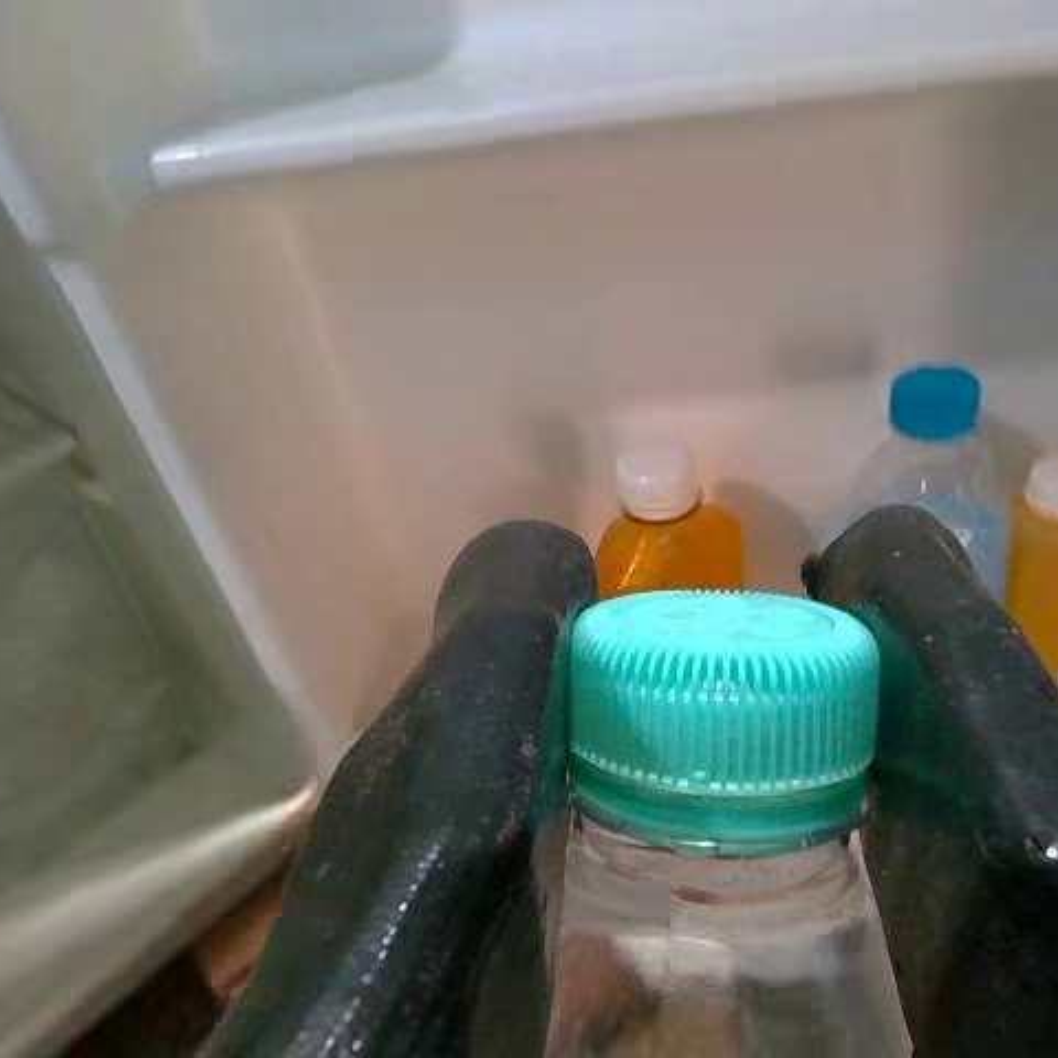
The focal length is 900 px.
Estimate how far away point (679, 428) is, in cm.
34.2
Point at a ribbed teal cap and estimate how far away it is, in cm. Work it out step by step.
Position in the image: (726, 710)
Edges: (572, 717), (874, 726)
Size in the image = sqrt((874 - 572)**2 + (726 - 717)**2) = 302 px
Real size ~ 2.6 cm
Depth = focal length * real size / size in the image = 900 * 2.6 / 302 = 7.7 cm
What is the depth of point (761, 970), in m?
0.082
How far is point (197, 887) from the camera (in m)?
0.471
